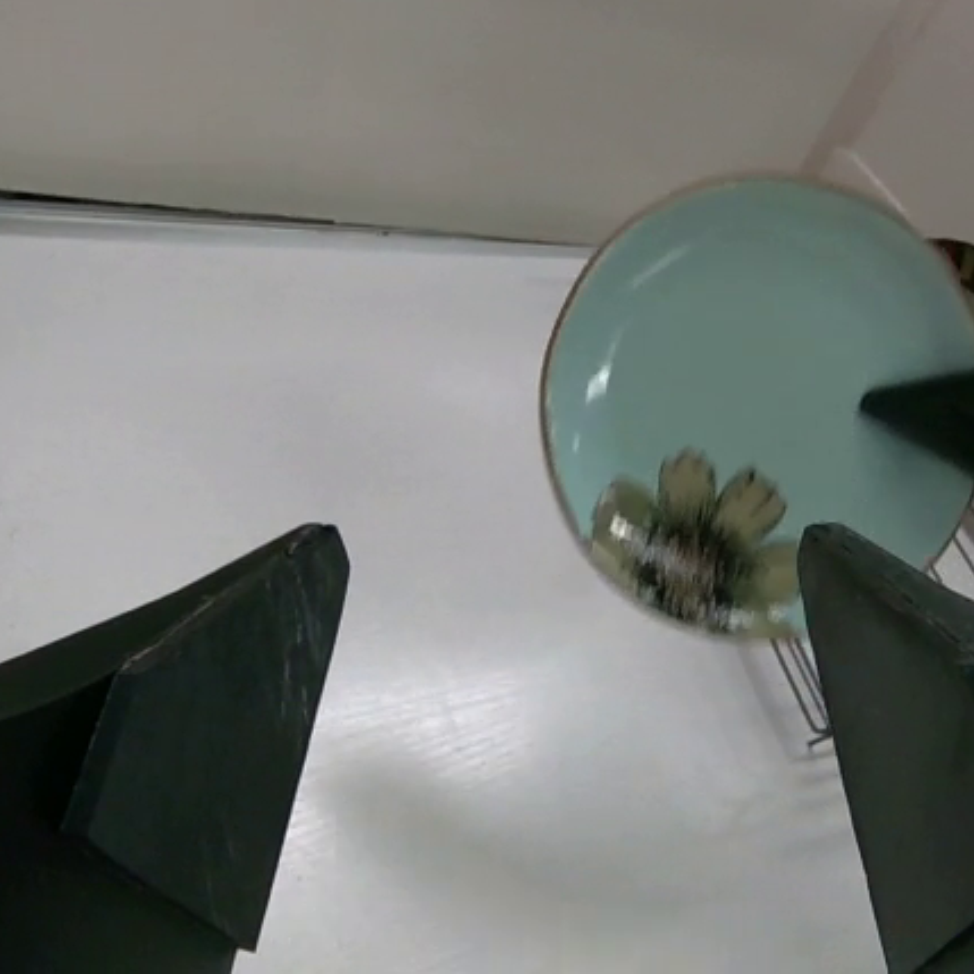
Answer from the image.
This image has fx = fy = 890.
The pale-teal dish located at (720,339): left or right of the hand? right
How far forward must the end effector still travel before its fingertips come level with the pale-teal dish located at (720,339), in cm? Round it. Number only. 18
